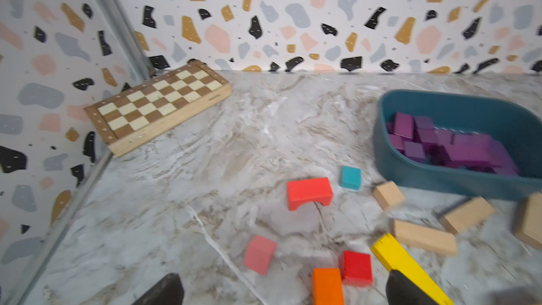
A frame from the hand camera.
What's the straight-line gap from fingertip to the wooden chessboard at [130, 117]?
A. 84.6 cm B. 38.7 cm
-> B. 38.7 cm
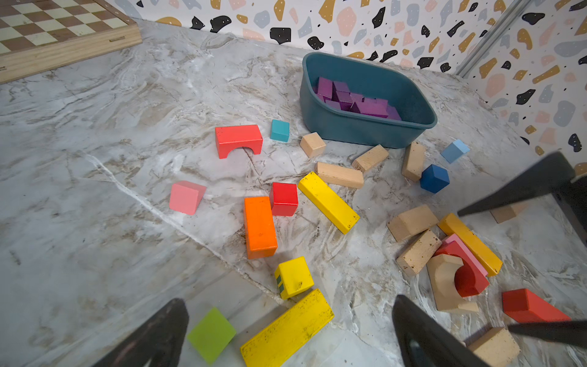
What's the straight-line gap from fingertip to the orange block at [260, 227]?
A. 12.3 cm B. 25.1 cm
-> A. 12.3 cm
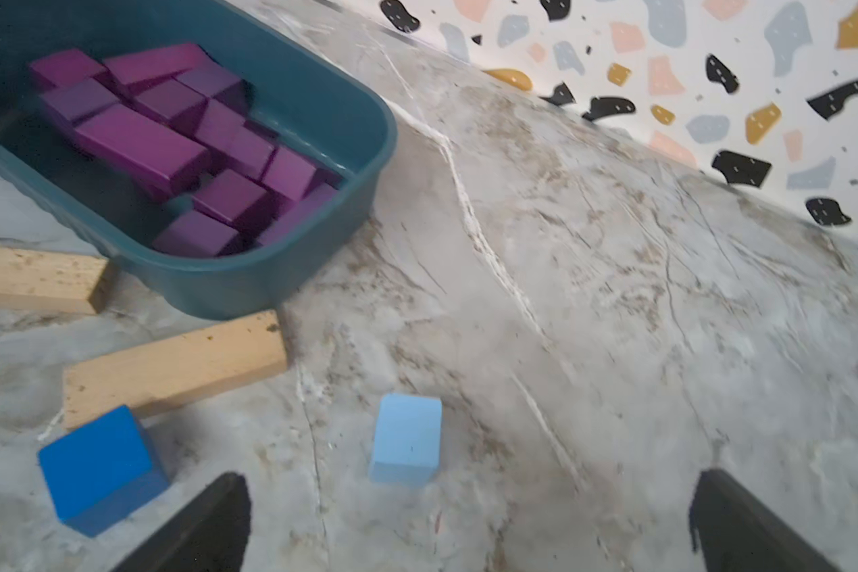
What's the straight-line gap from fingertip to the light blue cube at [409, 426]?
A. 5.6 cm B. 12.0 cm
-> B. 12.0 cm
